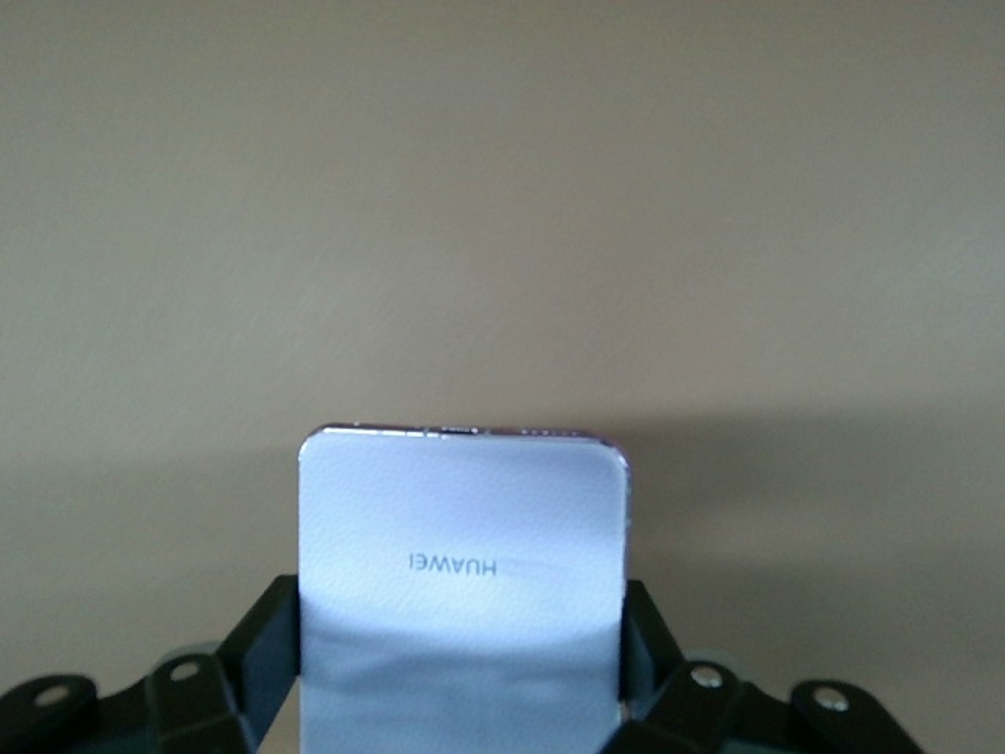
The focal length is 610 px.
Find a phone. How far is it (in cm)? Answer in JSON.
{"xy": [462, 549], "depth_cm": 13.5}
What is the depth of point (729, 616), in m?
0.20
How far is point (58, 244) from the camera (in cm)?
21.2
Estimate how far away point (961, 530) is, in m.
0.20
